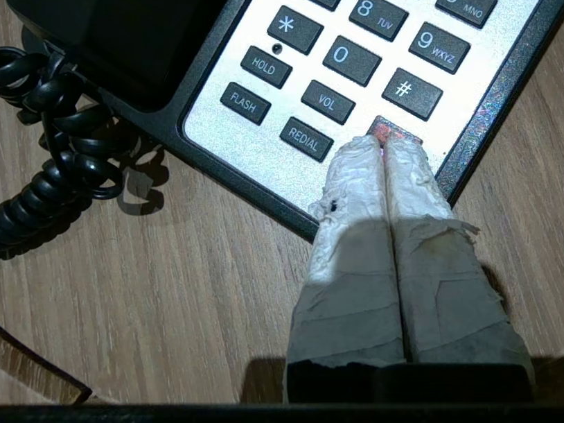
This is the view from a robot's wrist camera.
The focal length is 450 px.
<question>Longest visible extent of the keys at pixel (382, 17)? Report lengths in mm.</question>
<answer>Around 15 mm.</answer>
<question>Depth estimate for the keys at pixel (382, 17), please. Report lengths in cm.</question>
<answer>Around 12.9 cm.</answer>
